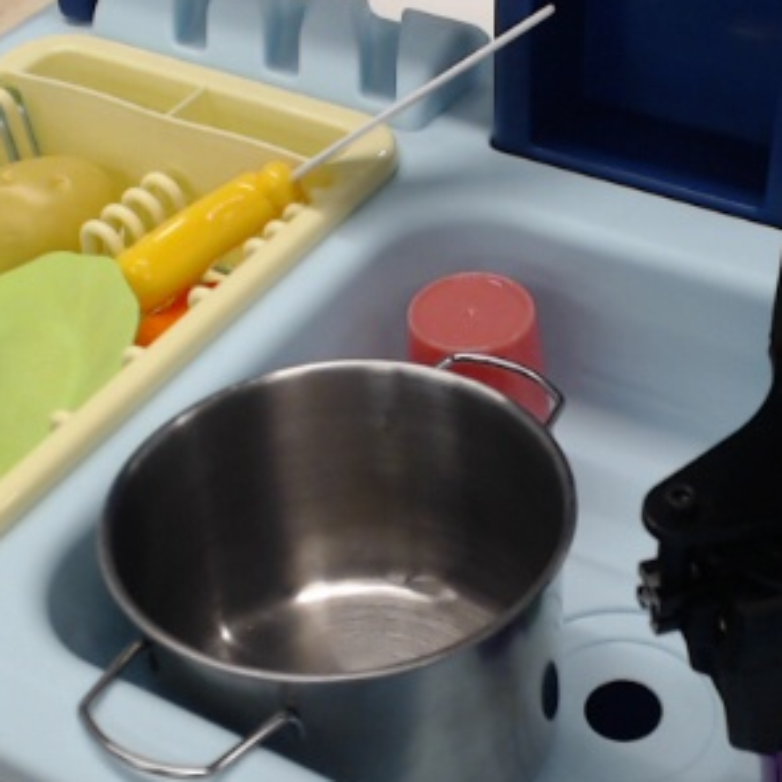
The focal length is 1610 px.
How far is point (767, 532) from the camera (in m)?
0.264
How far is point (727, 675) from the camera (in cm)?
28.4
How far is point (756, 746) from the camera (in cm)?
30.4
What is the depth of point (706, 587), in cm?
27.7
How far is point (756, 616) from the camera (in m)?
0.271
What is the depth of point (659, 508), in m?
0.265
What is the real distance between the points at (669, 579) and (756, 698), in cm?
3.1
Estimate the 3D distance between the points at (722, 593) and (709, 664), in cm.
4.5
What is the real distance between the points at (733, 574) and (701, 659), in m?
0.046
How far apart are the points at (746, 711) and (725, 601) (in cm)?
2.8
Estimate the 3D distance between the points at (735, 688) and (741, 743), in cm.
2.2
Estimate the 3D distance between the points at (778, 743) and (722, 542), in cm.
5.2
